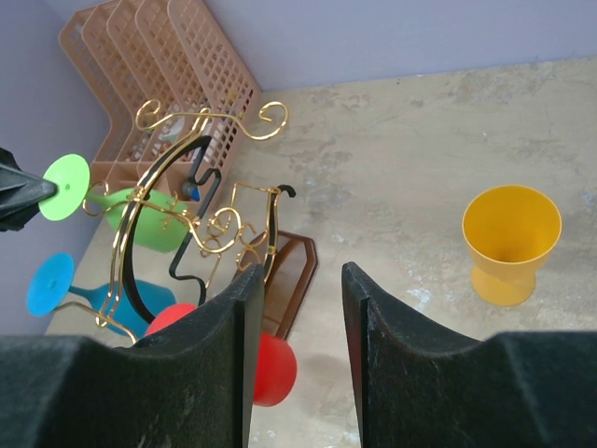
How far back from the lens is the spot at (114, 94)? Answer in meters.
0.864 m.

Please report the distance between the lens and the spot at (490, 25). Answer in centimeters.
Looks like 57.3 cm.

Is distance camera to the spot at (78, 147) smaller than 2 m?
yes

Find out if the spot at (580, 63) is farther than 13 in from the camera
yes

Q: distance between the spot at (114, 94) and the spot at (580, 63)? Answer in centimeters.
approx 93.7 cm

